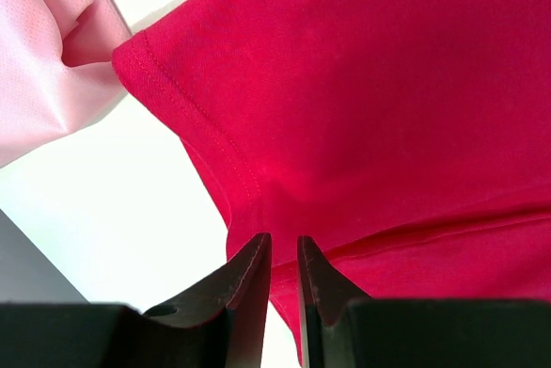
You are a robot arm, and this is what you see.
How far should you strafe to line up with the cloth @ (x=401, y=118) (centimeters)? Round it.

5 right

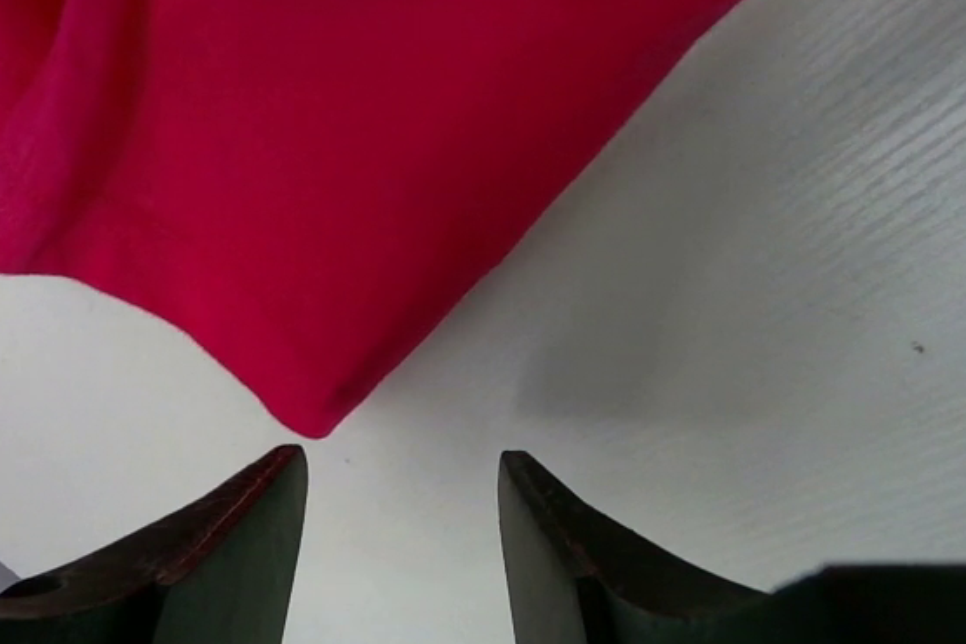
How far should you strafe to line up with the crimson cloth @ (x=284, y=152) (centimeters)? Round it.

2 left

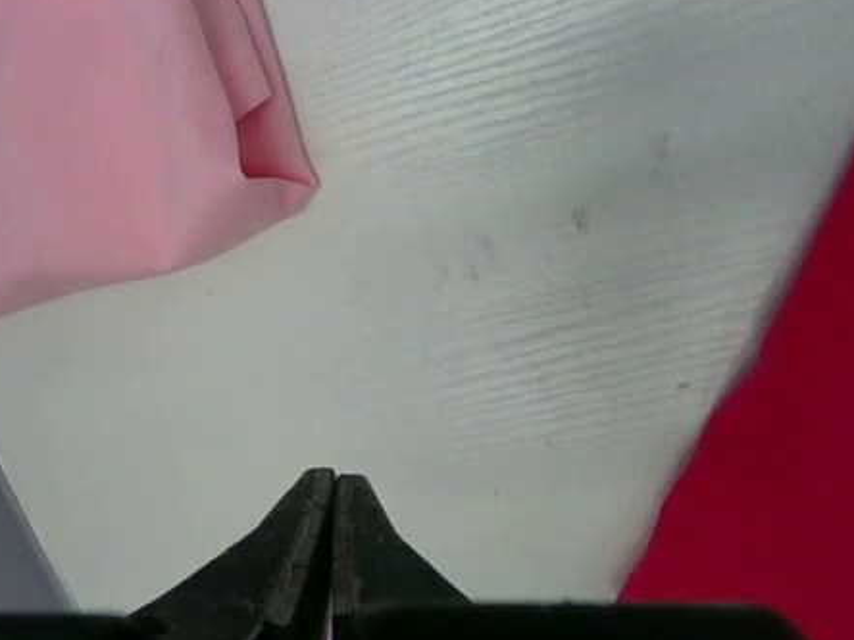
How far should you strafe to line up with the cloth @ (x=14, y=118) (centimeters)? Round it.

11 left

